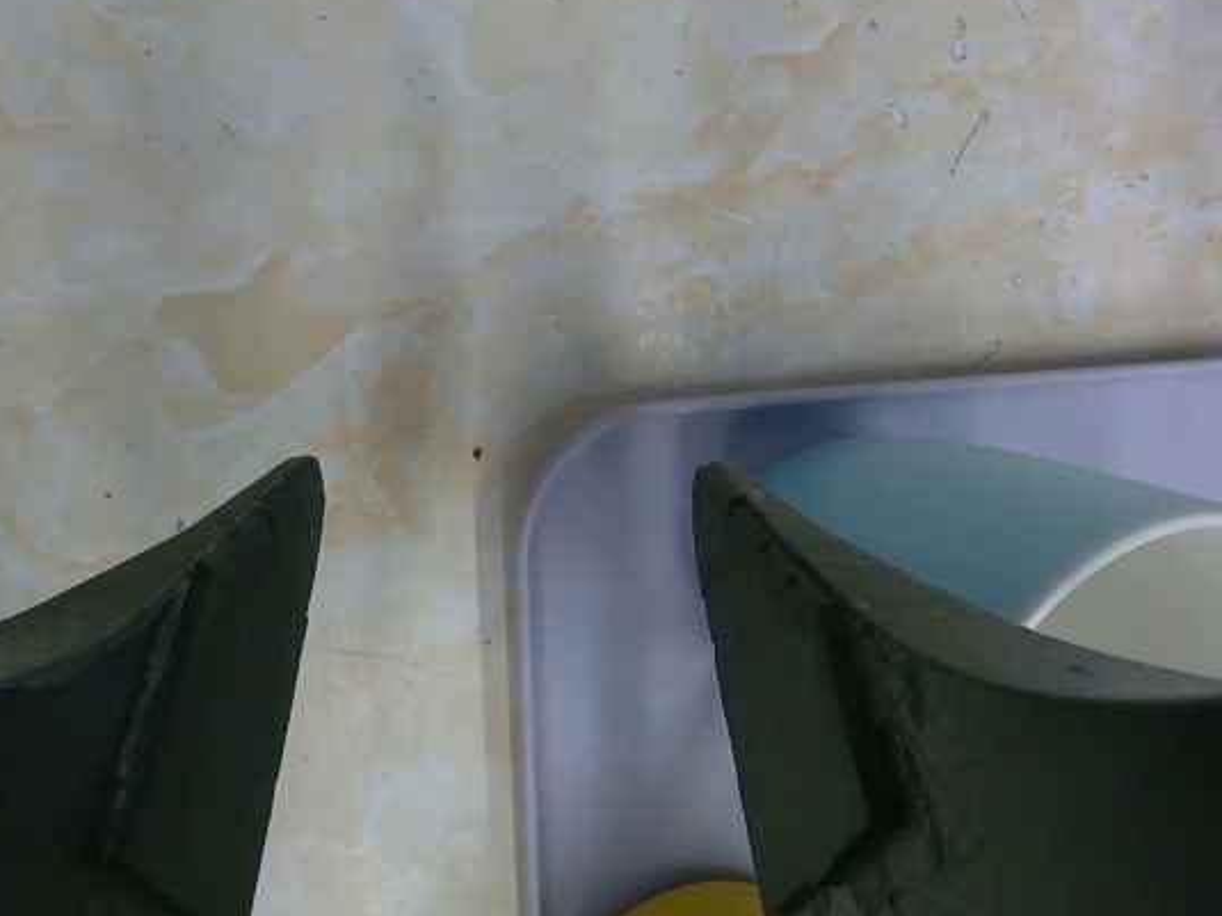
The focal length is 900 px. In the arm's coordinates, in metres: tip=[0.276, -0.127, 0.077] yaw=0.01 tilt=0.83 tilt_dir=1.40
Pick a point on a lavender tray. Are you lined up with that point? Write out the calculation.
Lavender tray: pixel (549, 690)
Going straight down, the gripper lands at: (460, 437)
Error right in the image ≈ 0.021 m
Error up in the image ≈ -0.065 m
Image right, in the arm's axes = (cos(yaw), sin(yaw)) = (cos(0.01), sin(0.01)) = (1.000, 0.010)
Image up, in the arm's axes = (-sin(yaw), cos(yaw)) = (-0.010, 1.000)
Move = error right × image right + error up × image up = 0.021 × (1.000, 0.010) + (-0.065) × (-0.010, 1.000) = (0.022, -0.065) m
Goal = tip + move = (0.276, -0.127) + (0.022, -0.065) = (0.298, -0.192) m
Distance to move = √(0.022² + (-0.065)²) = 0.069 m
Lined up (within 0.02 m)? 0.069 ≥ 0.02, so no
